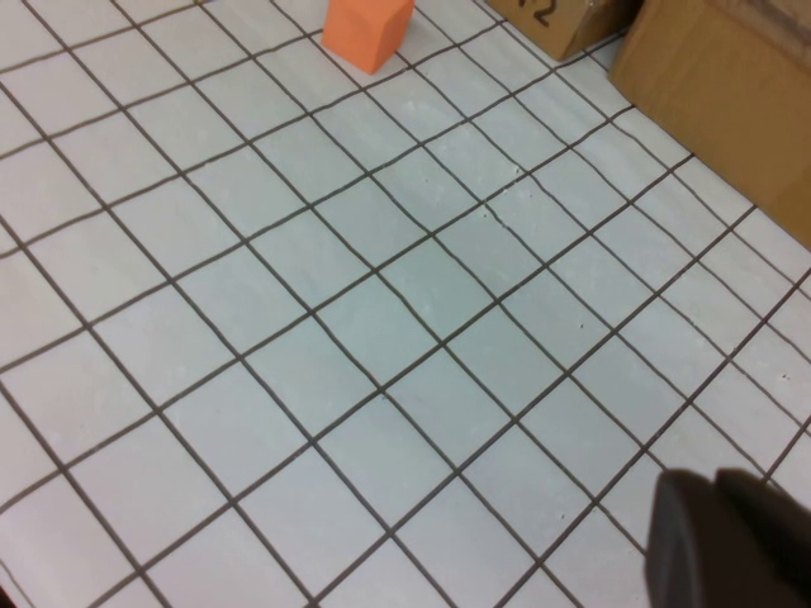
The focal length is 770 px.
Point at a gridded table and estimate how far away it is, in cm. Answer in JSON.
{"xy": [382, 318], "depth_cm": 35.1}
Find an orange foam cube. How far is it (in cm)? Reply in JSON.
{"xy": [369, 28], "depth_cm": 41.2}
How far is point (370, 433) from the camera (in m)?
0.320
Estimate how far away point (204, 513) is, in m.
0.288
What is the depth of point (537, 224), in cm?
40.5
